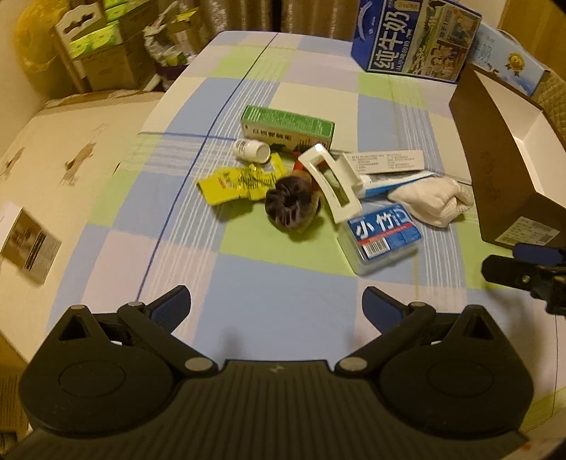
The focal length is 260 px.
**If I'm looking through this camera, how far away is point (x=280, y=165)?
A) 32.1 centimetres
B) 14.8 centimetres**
A

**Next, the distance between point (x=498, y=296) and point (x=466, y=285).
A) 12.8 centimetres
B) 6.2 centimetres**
B

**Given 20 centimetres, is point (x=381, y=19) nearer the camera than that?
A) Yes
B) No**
B

